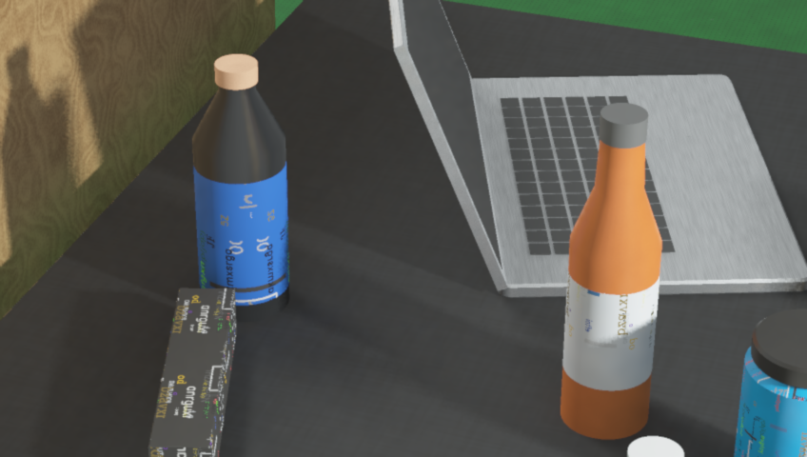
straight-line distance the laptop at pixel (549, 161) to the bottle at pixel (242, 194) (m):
0.3
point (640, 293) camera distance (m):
1.3
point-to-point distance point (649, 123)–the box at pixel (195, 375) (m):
0.5
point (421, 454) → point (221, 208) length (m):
0.2
